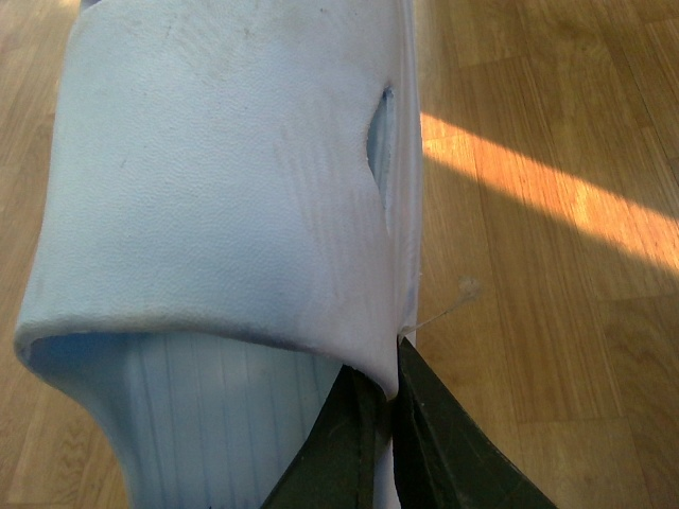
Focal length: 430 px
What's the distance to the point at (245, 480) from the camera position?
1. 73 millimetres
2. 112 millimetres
2.
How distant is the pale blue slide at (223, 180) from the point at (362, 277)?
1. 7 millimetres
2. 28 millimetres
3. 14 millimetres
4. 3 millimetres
2.
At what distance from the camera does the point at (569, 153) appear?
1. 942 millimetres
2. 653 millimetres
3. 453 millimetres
3.
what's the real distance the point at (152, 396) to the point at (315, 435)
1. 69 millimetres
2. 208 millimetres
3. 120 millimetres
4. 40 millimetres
1.
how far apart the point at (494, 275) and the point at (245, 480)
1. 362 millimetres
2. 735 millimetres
1.
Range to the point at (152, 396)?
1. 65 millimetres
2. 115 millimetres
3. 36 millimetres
2.
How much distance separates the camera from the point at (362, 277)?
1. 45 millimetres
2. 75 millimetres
2.
